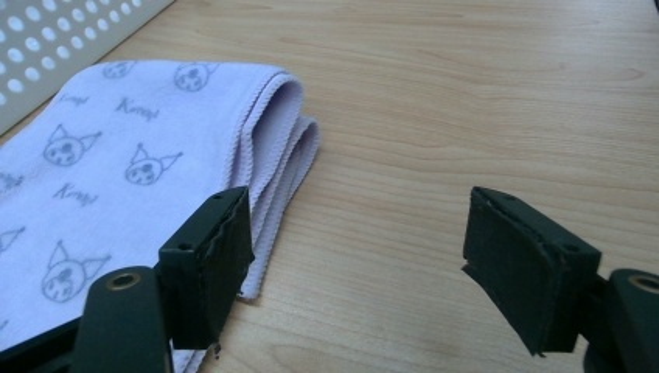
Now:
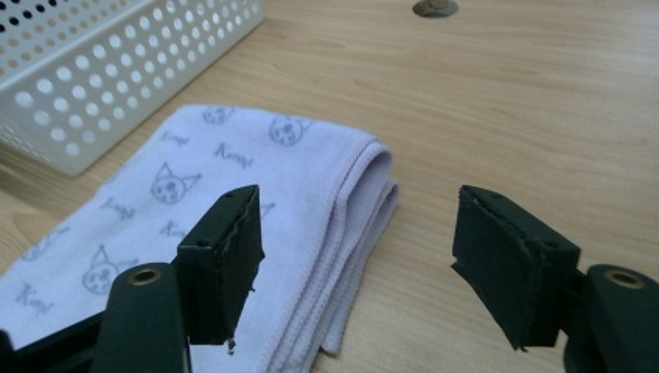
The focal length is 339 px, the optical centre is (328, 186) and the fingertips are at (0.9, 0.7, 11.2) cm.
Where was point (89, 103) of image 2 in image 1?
out of view
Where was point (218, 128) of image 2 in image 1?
[119, 82]
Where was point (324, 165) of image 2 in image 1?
[230, 104]
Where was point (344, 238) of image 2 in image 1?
[254, 176]
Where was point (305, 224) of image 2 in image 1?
[212, 166]
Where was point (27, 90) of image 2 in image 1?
out of view
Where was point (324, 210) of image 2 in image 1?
[229, 147]
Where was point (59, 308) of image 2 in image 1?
out of view
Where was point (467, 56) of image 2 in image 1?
[393, 6]
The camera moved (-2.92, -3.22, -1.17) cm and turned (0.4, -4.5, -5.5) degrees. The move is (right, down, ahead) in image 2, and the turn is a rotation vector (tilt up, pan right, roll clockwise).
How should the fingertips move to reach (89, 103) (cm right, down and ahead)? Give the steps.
Same point in image 1: out of view, so can't triangulate
Depth: about 25.2 cm
Right of the camera: about -18.0 cm
Down from the camera: about -6.2 cm
From the fingertips = (right, down, depth) - fingertips = (-18.0, -6.2, 25.2) - (0.9, 0.7, 11.2) = (-18.9, -6.9, 14.0) cm
Between the fingers? no
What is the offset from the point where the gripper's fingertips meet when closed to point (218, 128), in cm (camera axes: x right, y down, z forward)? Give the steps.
Same point in image 1: (119, 82)
Lens distortion: small
With the camera's turn undone = (119, 82) rotated by (-0.4, 4.5, 5.5) degrees = (165, 71)
Shift in y = 71 - 128 = -57 px
Pixels from centre = 71 - 186 = -115 px
Depth = (focal length * move down - pixels from centre * move ahead) / shift = (339 * (-3.22) - (-115) * (-1.17)) / (-57) = (-1091.58 - 134.55) / (-57) = -1226.13 / (-57) = 21.5 cm
Right of the camera = (x - centre x) * depth / focal length = (218 - 328) * 21.5 / 339 = -7.0 cm
Down from the camera = (y - centre y) * depth / focal length = (128 - 186) * 21.5 / 339 = -3.7 cm
From the fingertips = (right, down, depth) - fingertips = (-7.0, -3.7, 21.5) - (0.9, 0.7, 11.2) = (-7.9, -4.4, 10.3) cm
Between the fingers? no
